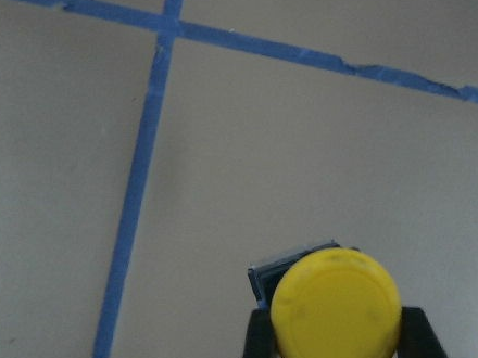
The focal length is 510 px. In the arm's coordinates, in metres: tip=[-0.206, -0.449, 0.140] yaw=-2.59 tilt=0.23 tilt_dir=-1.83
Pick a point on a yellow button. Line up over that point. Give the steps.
Yellow button: pixel (336, 318)
Spot straight below the gripper: (335, 338)
Gap right in the image ≈ -0.003 m
Gap up in the image ≈ 0.010 m
Image right, in the arm's axes = (cos(yaw), sin(yaw)) = (cos(-2.59), sin(-2.59)) = (-0.852, -0.524)
Image up, in the arm's axes = (-sin(yaw), cos(yaw)) = (0.524, -0.852)
Move = gap right × image right + gap up × image up = -0.003 × (-0.852, -0.524) + 0.010 × (0.524, -0.852) = (0.008, -0.007) m
New position = tip + move = (-0.206, -0.449) + (0.008, -0.007) = (-0.198, -0.456) m
Length of the move = √(0.008² + (-0.007)²) = 0.011 m
Already lined up (within 0.02 m)? 0.011 < 0.02, so yes
